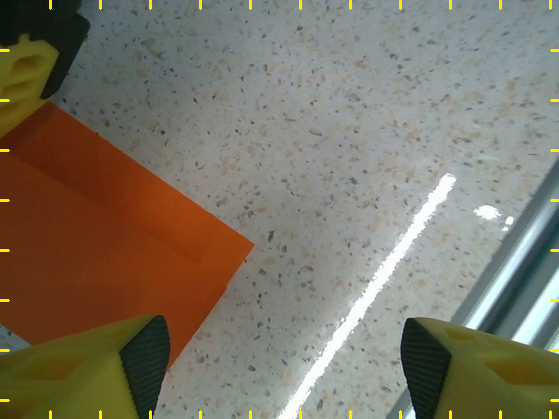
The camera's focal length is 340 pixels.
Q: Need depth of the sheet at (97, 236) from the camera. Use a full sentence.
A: The sheet at (97, 236) appears at a camera distance of 162 mm.
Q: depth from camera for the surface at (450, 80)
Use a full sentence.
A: The z-distance from the camera to the surface at (450, 80) is 170 mm.
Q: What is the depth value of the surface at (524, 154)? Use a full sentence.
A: Relative to the camera, the surface at (524, 154) sits at a depth of 171 mm.
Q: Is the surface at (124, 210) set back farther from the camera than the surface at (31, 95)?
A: yes
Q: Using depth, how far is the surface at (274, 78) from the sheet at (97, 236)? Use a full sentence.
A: Measured point to point, the surface at (274, 78) and the sheet at (97, 236) are 115 mm apart.
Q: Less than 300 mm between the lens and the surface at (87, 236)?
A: yes
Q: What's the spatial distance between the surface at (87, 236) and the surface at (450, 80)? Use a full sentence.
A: The distance separating the surface at (87, 236) and the surface at (450, 80) is roughly 194 mm.
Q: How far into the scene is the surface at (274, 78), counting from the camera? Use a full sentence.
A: The surface at (274, 78) has a depth from the camera of 167 mm.
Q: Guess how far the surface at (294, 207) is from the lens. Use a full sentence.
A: As far as I can tell, the surface at (294, 207) is 166 mm from the camera.
